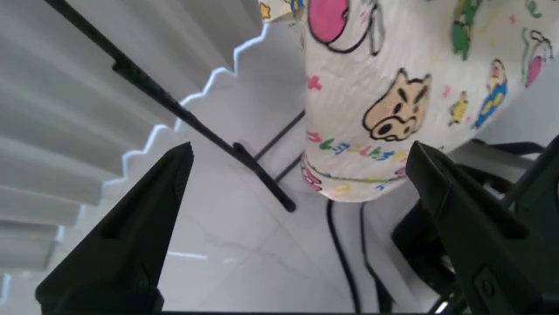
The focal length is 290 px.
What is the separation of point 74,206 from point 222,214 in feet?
2.436

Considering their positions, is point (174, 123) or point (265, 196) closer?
point (265, 196)

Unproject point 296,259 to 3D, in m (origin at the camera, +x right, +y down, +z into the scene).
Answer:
(0.065, 0.361, 1.012)

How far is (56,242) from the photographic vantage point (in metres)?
1.345

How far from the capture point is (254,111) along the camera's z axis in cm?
129.6

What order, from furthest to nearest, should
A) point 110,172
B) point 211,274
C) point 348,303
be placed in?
point 110,172
point 211,274
point 348,303

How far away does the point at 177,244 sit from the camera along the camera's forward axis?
117.1 cm

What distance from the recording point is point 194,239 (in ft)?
3.801

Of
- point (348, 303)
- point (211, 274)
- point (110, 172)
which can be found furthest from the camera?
point (110, 172)

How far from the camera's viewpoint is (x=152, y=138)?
141.0 centimetres

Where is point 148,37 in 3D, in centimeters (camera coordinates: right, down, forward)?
(-51.6, -48.4, 111.5)

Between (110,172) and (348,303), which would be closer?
(348,303)

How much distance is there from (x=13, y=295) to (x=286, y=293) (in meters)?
1.325

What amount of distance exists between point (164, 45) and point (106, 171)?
25.40 inches

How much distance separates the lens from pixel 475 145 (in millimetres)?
770

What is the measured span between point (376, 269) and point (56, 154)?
1.245 m

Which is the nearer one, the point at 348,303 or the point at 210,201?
the point at 348,303

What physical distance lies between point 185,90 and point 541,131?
1417 millimetres

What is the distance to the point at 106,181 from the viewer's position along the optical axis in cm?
135.8

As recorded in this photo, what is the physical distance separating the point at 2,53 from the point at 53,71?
0.442 feet

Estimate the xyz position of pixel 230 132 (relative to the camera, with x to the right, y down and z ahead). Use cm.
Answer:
(-22.0, -11.9, 129.4)

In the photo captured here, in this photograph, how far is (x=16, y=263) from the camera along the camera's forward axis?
1238mm

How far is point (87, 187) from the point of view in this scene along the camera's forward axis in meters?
1.308
